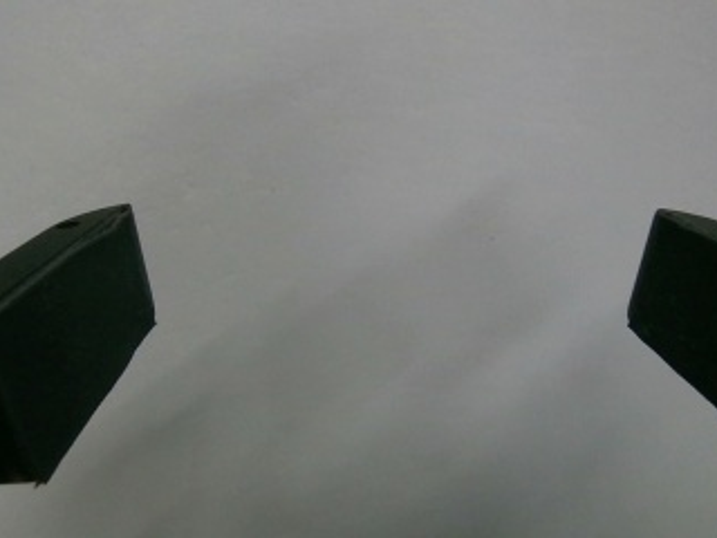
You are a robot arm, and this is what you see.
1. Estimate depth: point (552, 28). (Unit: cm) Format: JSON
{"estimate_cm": 17.1}
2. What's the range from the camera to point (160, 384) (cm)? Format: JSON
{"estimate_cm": 12.7}
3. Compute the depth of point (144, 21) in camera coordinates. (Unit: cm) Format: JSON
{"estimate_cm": 16.0}
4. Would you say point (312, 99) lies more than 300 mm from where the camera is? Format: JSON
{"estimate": false}
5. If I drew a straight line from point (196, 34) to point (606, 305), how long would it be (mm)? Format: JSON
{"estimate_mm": 155}
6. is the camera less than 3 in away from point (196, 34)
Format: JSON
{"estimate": false}
